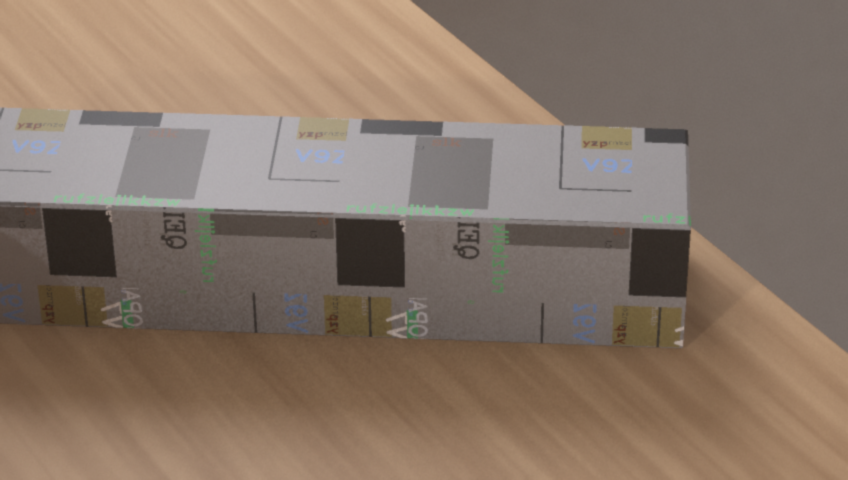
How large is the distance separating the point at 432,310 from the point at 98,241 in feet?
0.260

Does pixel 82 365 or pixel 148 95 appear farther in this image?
pixel 148 95

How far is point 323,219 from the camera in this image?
58.8 centimetres

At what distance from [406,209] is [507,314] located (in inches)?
1.43

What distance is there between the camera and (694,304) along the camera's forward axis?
2.029 feet

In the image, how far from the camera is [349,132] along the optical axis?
0.613 meters

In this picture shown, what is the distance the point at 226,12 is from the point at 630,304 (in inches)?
7.19

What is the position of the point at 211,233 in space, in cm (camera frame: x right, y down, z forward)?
(-4.9, -0.2, 59.3)

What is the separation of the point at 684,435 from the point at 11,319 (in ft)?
0.532

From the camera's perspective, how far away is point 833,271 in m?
1.976

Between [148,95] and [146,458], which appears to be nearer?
[146,458]

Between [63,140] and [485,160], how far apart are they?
10.1 cm

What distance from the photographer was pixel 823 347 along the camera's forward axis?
0.605 metres

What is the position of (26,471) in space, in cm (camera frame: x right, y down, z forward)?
(-8.9, 5.2, 57.2)

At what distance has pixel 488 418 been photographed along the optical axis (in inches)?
23.05

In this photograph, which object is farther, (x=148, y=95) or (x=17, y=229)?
(x=148, y=95)

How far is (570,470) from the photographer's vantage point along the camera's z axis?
571 millimetres

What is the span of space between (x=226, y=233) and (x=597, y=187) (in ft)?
0.283

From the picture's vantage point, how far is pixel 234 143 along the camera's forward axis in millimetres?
610

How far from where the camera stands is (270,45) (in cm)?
71.1

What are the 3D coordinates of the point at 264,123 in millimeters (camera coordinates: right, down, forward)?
(-38, -28, 616)
